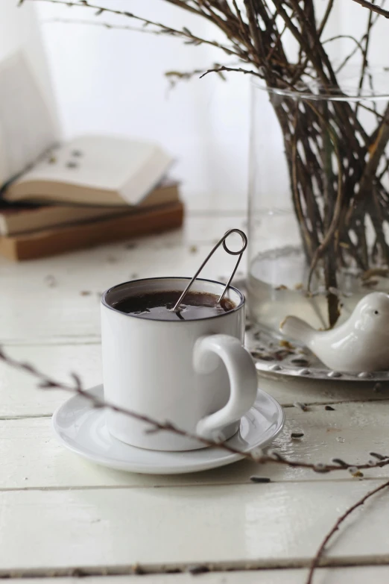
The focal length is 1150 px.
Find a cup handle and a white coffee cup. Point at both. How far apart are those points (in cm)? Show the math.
Cup handle: pixel (236, 380), depth ≈ 66.2 cm
White coffee cup: pixel (176, 368), depth ≈ 68.0 cm
Gap across the image ≈ 3.5 cm
Depth gap = 68.0 − 66.2 = 1.8 cm
Distance = √(gap across the image² + depth gap²) = √(3.5² + 1.8²) = 3.9 cm
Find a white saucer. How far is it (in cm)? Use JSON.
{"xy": [133, 459], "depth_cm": 68.5}
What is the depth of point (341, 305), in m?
0.866
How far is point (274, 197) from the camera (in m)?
0.925
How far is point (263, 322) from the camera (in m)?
0.901
